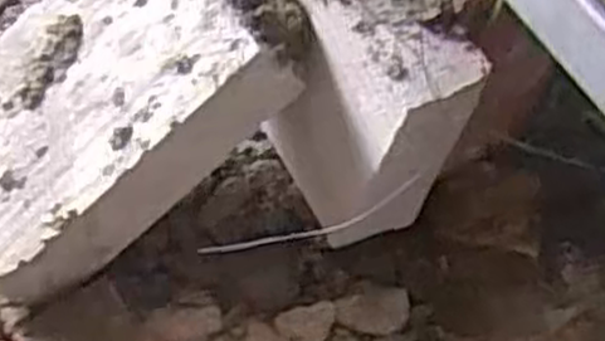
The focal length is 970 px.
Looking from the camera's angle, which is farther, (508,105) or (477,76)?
(508,105)

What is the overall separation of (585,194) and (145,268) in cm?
37.0

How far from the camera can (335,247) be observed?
0.787 m

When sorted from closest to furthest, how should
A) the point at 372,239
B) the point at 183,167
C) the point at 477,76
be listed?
the point at 477,76 → the point at 183,167 → the point at 372,239

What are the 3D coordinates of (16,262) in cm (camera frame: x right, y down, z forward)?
(-21.2, 6.9, 70.7)

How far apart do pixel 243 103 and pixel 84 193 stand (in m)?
0.133

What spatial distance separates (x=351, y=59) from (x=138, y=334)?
0.263 meters

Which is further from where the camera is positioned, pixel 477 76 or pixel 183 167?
pixel 183 167

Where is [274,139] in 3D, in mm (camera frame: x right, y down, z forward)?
(-24, -27, 847)

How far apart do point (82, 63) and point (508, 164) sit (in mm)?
351

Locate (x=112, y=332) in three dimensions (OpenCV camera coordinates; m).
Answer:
(-0.143, 0.122, 0.731)

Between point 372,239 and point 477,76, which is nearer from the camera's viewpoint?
point 477,76

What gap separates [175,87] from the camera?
68.0 cm

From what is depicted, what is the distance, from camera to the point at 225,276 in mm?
781

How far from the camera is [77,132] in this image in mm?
714

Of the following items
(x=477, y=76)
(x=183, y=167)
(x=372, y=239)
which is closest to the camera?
(x=477, y=76)

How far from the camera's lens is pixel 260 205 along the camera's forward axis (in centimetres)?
80.1

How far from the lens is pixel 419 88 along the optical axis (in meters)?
0.625

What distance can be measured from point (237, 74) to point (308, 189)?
171 millimetres

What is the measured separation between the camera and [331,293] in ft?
2.574

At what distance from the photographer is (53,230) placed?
70.0cm

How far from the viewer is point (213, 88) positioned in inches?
26.33

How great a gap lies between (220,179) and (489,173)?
0.215m
